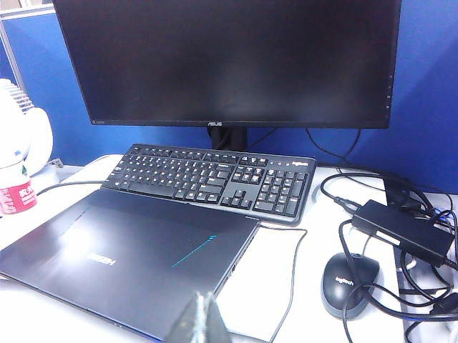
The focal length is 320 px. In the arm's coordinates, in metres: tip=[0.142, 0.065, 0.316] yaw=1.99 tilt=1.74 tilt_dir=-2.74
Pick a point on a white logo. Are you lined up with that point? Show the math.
White logo: pixel (340, 280)
Where the gripper would land, going straight down: below the image
Error right in the image: about 0.112 m
Error up in the image: about 0.235 m
Image right, in the arm's axes = (cos(yaw), sin(yaw)) = (cos(1.99), sin(1.99)) = (-0.407, 0.913)
Image up, in the arm's axes = (-sin(yaw), cos(yaw)) = (-0.913, -0.407)
Move = error right * image right + error up * image up = 0.112 * (-0.407, 0.913) + 0.235 * (-0.913, -0.407) = (-0.260, 0.007) m
Target = tip + move = (0.142, 0.065) + (-0.260, 0.007) = (-0.118, 0.072) m
Length of the move = sqrt((-0.260)^2 + 0.007^2) = 0.260 m
Lined up (within 0.02 m)? 0.260 >= 0.02, so no
